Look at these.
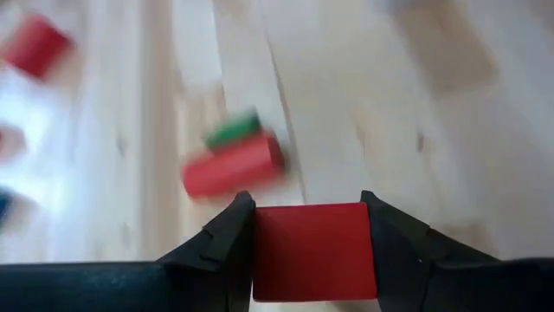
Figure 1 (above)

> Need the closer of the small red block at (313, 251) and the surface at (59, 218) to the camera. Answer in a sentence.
Between the small red block at (313, 251) and the surface at (59, 218), the one that comes first in depth is the small red block at (313, 251).
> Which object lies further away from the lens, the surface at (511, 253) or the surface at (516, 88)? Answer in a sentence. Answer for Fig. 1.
When the surface at (511, 253) and the surface at (516, 88) are compared by camera distance, the farther is the surface at (516, 88).
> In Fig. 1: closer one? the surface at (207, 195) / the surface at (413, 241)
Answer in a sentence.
Between the surface at (413, 241) and the surface at (207, 195), the nearer to the camera turns out to be the surface at (413, 241).
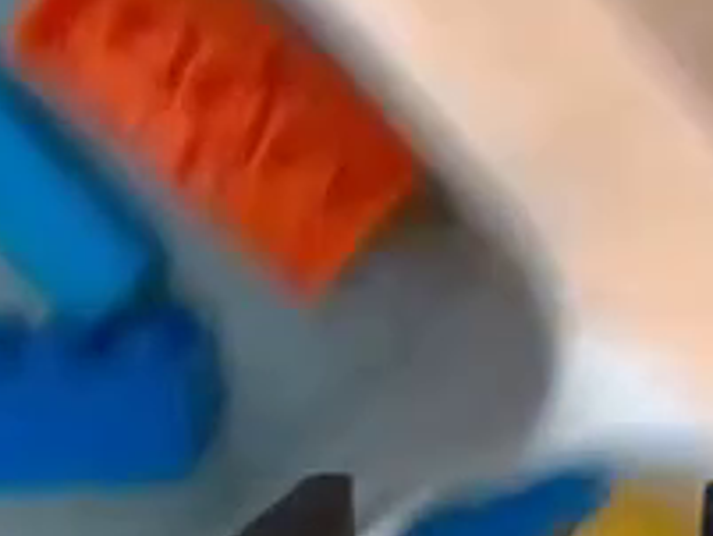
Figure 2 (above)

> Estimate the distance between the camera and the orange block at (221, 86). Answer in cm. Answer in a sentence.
The distance between the lens and the orange block at (221, 86) is 18.7 centimetres.
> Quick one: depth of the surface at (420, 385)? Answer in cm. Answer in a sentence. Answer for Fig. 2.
The camera is separated from the surface at (420, 385) by 21.4 centimetres.
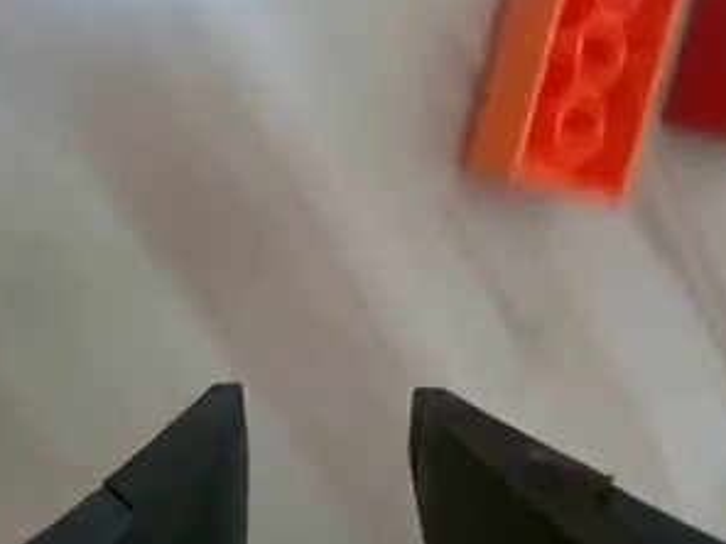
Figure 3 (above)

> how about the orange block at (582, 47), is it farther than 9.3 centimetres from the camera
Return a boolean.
True
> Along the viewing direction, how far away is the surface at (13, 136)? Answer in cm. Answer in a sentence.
The distance between the lens and the surface at (13, 136) is 15.6 centimetres.
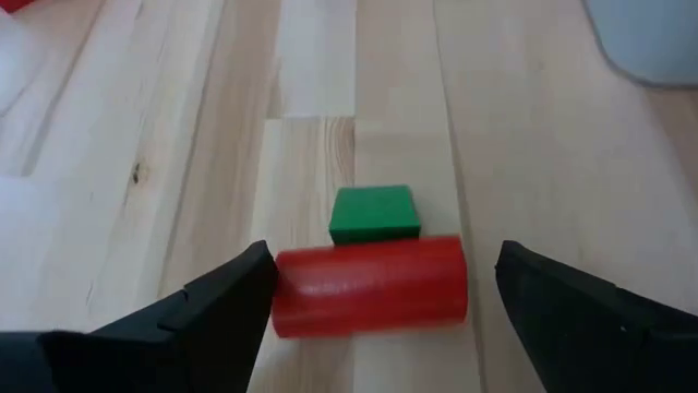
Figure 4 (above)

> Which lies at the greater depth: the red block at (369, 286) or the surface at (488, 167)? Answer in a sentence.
Between the red block at (369, 286) and the surface at (488, 167), the more distant from the lens is the surface at (488, 167).
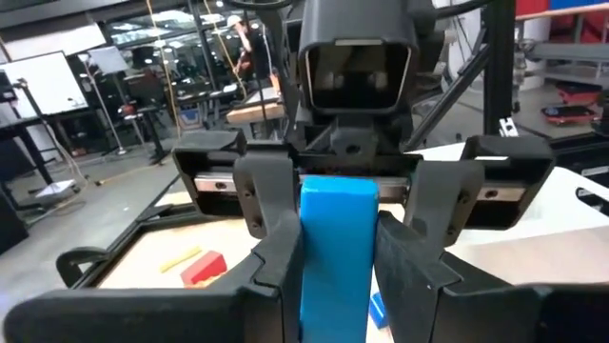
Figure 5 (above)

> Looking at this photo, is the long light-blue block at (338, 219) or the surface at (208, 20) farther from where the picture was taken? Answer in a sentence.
When the long light-blue block at (338, 219) and the surface at (208, 20) are compared by camera distance, the farther is the surface at (208, 20).
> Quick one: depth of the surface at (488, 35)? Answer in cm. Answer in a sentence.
Along the camera's viewing axis, the surface at (488, 35) is 51.0 centimetres out.
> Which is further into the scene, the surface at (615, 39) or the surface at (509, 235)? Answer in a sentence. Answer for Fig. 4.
Of the surface at (615, 39) and the surface at (509, 235), the more distant from the viewpoint is the surface at (615, 39).
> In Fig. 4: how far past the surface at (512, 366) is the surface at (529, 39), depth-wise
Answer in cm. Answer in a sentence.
Relative to the camera, the surface at (529, 39) is deeper than the surface at (512, 366) by 6.2 centimetres.
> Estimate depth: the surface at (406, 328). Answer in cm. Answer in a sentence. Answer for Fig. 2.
In camera coordinates, the surface at (406, 328) has a depth of 21.6 centimetres.
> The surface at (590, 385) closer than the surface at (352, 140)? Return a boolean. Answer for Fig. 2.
False
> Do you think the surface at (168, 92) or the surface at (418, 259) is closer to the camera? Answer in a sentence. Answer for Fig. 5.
Depth-wise, of the surface at (168, 92) and the surface at (418, 259), the nearer is the surface at (418, 259).
